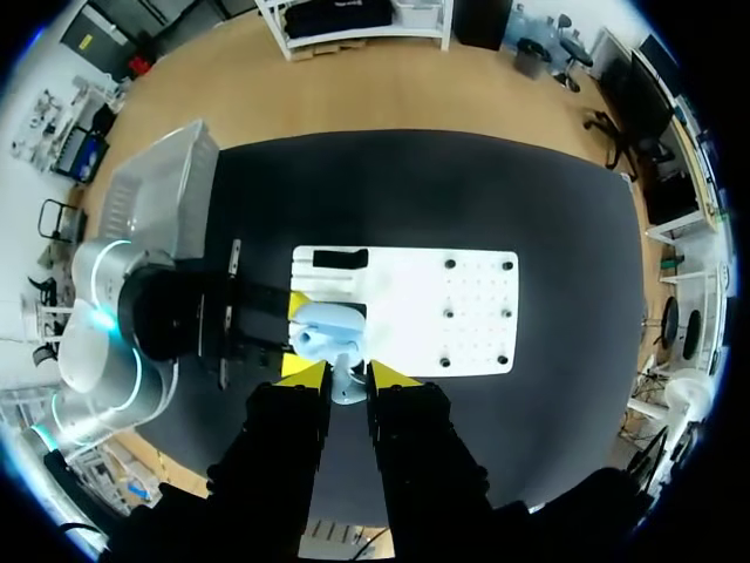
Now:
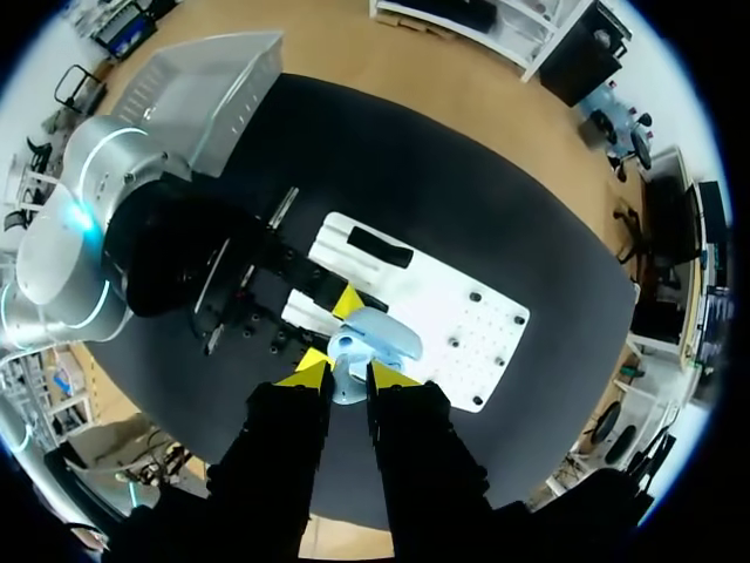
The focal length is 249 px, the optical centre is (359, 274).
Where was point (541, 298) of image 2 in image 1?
[523, 236]
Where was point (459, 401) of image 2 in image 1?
[484, 367]
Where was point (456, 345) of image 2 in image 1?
[452, 315]
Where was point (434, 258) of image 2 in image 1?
[393, 247]
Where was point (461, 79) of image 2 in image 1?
[390, 78]
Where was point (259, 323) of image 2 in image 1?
[246, 346]
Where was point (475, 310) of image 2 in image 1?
[456, 275]
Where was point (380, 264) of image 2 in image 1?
[351, 273]
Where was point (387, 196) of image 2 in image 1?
[336, 214]
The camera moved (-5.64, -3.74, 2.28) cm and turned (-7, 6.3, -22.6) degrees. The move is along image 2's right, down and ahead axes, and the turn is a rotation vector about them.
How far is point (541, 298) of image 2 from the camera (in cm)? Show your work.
Same point in image 1: (523, 236)
Lens distortion: too large to triangulate
Depth by eye ≈ 28.2 cm
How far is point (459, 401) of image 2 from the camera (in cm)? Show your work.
Same point in image 1: (484, 367)
Lens distortion: too large to triangulate
Depth by eye ≈ 28.0 cm
